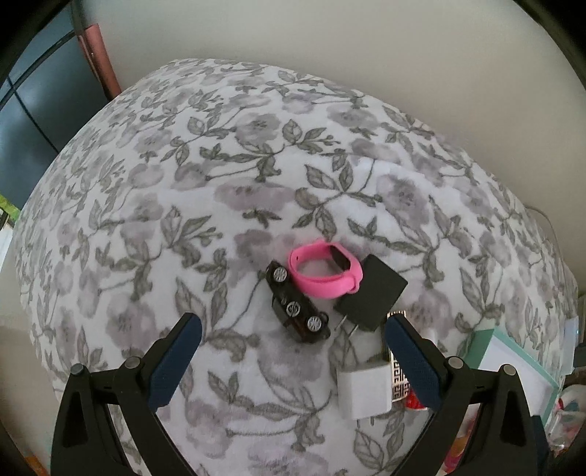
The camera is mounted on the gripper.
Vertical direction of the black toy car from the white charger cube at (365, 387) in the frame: up
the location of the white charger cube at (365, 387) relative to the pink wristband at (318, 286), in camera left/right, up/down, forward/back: 4cm right, 8cm down and 1cm back
